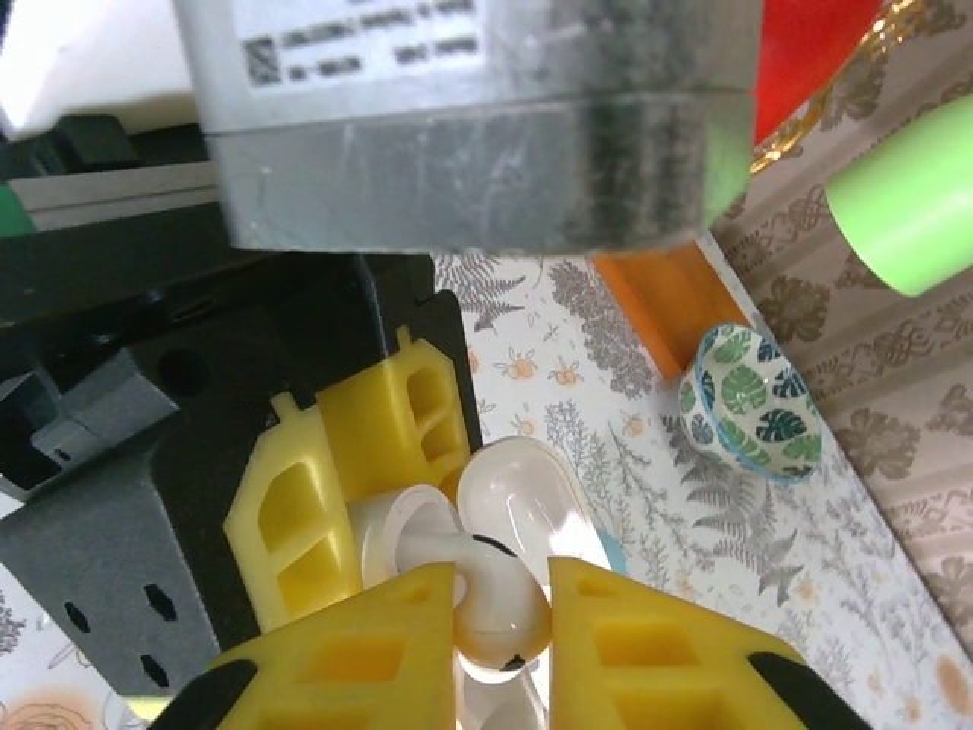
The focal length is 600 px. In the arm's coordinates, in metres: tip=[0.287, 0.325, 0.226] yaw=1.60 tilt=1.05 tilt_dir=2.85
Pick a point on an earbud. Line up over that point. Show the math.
Earbud: pixel (502, 619)
Spot straight below the gripper: (498, 590)
Error right in the image ≈ -0.004 m
Error up in the image ≈ -0.005 m
Image right, in the arm's axes = (cos(yaw), sin(yaw)) = (cos(1.60), sin(1.60)) = (-0.029, 1.000)
Image up, in the arm's axes = (-sin(yaw), cos(yaw)) = (-1.000, -0.029)
Move = error right * image right + error up * image up = -0.004 * (-0.029, 1.000) + (-0.005) * (-1.000, -0.029) = (0.005, -0.004) m
New position = tip + move = (0.287, 0.325) + (0.005, -0.004) = (0.292, 0.321) m
Length of the move = sqrt(0.005^2 + (-0.004)^2) = 0.006 m
Already lined up (within 0.02 m)? 0.006 < 0.02, so yes
